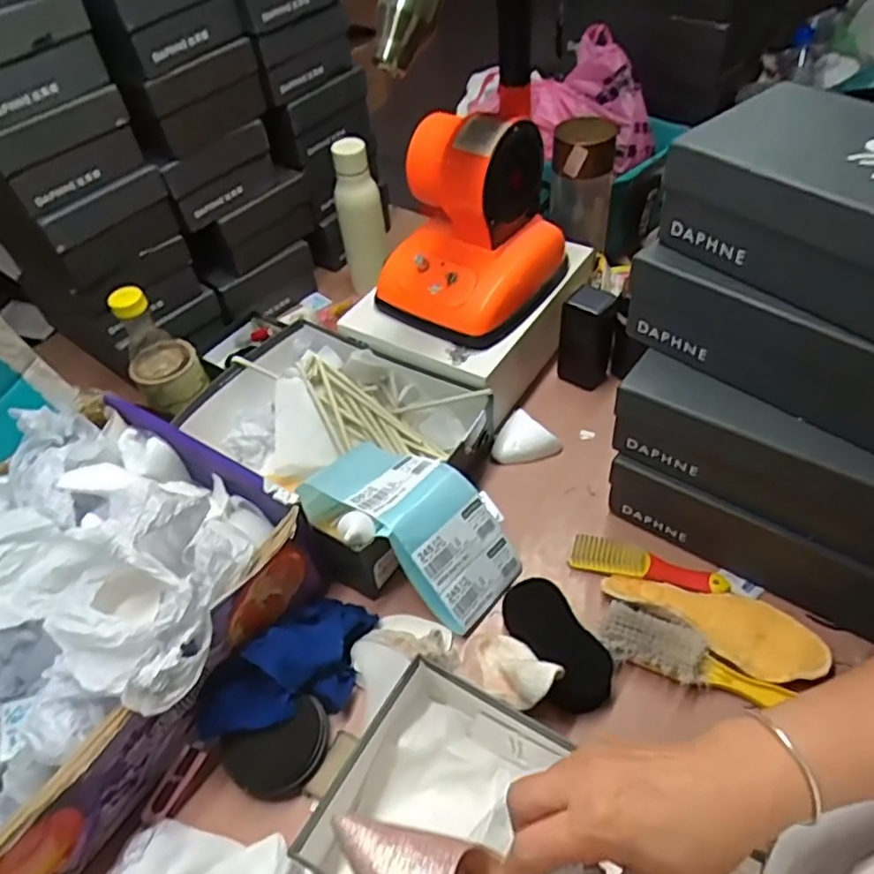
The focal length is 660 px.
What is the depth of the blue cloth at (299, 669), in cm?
62.2
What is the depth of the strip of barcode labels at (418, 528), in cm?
70.2
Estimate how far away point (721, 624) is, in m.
0.642
